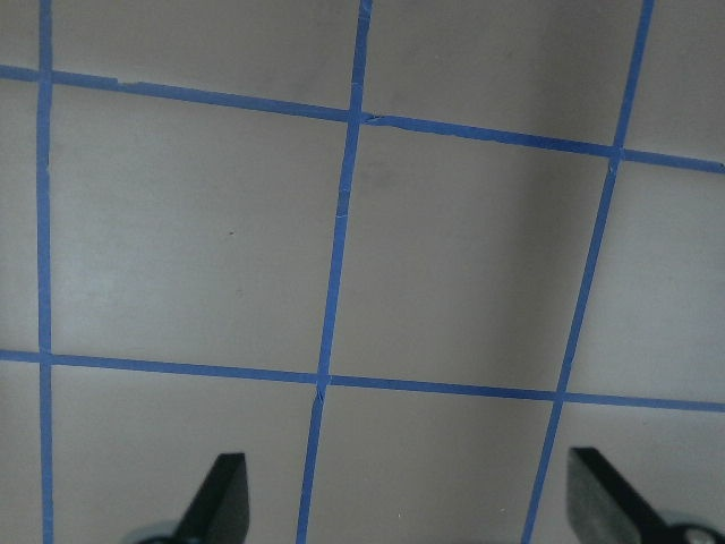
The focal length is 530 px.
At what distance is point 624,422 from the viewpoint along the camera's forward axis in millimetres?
542

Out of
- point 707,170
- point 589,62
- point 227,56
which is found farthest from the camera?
point 707,170

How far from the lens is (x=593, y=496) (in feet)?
0.42

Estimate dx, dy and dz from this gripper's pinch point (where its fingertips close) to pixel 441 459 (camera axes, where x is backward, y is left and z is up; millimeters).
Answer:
(-370, -65, -131)

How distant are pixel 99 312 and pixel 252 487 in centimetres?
22.2

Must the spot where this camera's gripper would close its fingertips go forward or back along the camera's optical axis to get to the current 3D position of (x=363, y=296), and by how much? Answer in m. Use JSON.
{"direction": "forward", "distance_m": 0.322}

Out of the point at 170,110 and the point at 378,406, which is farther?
the point at 378,406

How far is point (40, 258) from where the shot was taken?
445 mm

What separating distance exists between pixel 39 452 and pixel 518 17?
1.889 ft

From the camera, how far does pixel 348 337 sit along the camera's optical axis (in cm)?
49.0

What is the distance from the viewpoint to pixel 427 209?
1.538 feet

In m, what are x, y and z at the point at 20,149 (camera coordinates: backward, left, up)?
(-0.423, 0.278, 0.099)

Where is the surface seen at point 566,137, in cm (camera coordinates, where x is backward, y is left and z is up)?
(-46.7, -17.9, 11.9)

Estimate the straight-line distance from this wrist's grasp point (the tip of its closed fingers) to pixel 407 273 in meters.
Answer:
0.33

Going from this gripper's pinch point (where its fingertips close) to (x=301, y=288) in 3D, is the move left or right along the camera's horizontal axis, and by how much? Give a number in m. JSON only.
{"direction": "left", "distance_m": 0.068}

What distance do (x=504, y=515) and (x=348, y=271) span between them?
12.36 inches

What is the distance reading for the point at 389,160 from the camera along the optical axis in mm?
456

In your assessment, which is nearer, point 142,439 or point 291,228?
point 291,228

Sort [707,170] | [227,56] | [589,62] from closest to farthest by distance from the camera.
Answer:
1. [227,56]
2. [589,62]
3. [707,170]

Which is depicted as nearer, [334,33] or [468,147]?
[334,33]

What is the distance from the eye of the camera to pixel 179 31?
41.5 cm

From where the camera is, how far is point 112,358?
47.2cm

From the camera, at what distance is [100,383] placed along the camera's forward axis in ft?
1.56

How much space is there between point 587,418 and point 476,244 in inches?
8.74

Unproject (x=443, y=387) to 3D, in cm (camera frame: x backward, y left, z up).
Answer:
(-51.2, -7.6, -11.2)

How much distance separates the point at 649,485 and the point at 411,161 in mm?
434

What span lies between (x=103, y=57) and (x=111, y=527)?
432 mm
